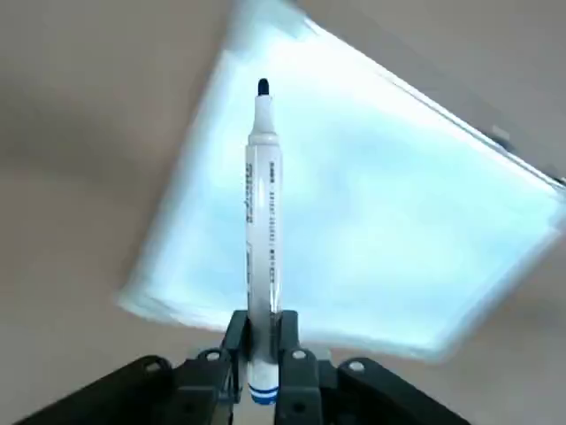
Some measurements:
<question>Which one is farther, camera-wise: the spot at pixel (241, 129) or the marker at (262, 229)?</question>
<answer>the spot at pixel (241, 129)</answer>
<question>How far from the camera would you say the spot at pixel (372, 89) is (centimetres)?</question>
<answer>28.8 cm</answer>
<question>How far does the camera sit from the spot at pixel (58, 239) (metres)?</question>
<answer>0.293 m</answer>
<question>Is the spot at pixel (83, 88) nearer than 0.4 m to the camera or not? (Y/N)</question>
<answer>Y</answer>
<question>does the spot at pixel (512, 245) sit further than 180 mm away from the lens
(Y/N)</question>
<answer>Y</answer>
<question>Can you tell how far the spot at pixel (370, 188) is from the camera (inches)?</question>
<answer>13.5 in</answer>
